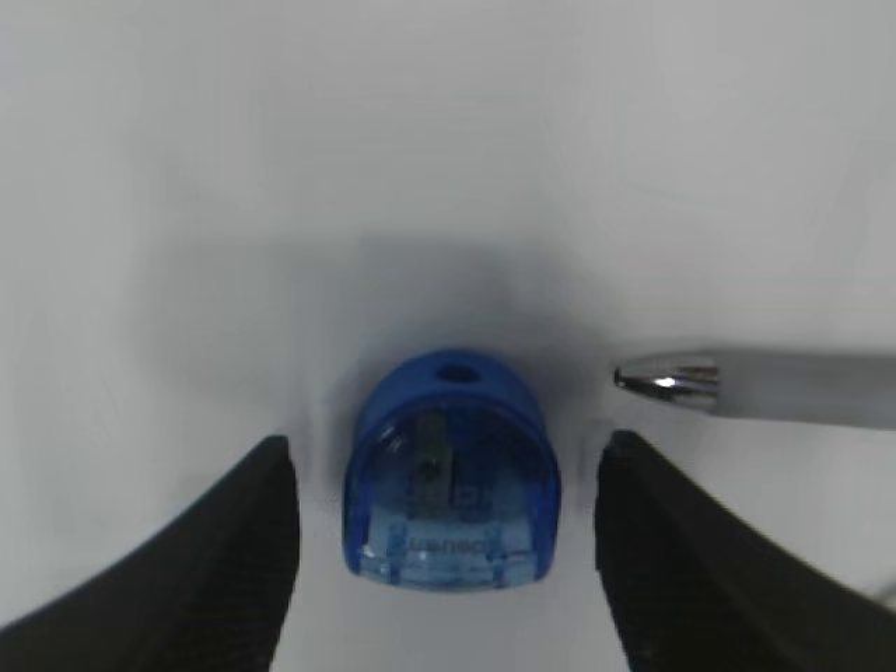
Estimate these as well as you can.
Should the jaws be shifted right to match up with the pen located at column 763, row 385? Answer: Yes.
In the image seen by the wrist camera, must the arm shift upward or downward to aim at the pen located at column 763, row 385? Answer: Up.
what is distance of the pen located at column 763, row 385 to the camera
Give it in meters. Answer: Approx. 0.119 m.
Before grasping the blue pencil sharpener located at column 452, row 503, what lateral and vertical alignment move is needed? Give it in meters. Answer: Right by 0.001 m, down by 0.003 m.
